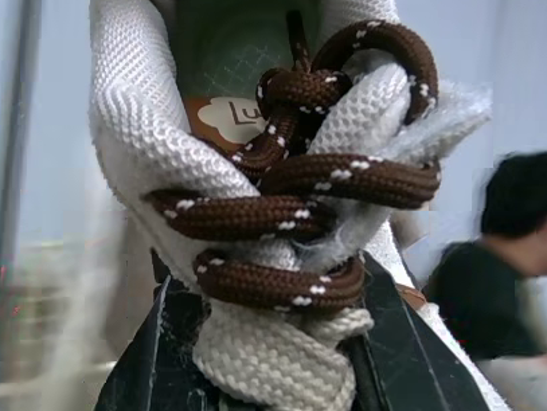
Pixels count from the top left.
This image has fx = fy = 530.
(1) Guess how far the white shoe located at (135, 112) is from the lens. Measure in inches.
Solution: 2.4in
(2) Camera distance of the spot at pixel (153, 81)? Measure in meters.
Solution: 0.070m
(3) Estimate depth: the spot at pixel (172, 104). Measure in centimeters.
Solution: 6.9cm
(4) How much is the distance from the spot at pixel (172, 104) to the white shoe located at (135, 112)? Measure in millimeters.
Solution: 8mm
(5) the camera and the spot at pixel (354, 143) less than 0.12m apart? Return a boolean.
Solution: true
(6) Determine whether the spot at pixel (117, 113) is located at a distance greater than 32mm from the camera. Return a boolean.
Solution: true
